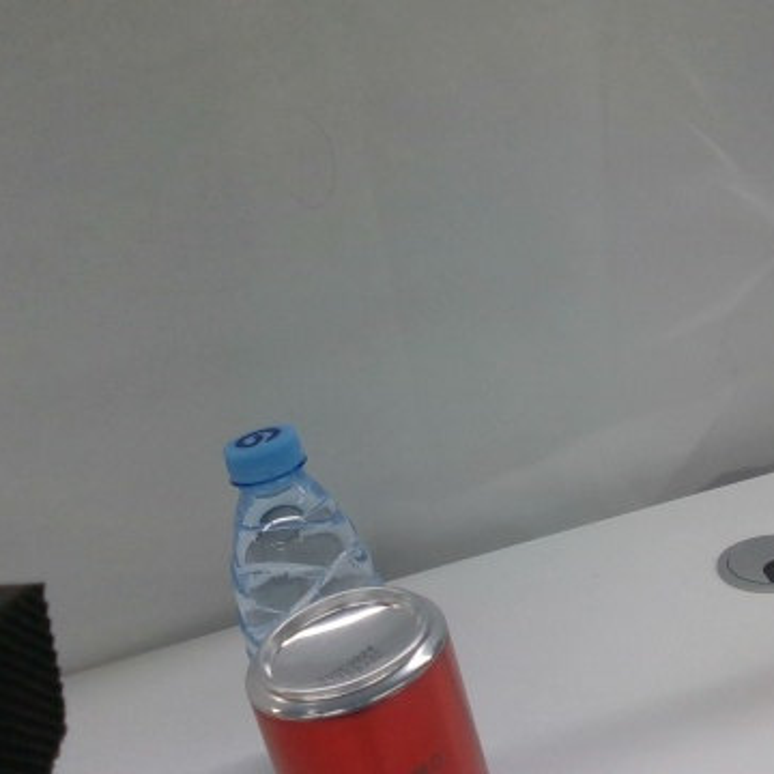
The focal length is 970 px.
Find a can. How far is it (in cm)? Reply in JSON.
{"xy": [353, 676], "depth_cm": 29.0}
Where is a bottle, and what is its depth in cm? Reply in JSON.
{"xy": [302, 557], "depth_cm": 40.4}
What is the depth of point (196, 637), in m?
0.612
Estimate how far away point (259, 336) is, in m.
0.568
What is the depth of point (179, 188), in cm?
54.0
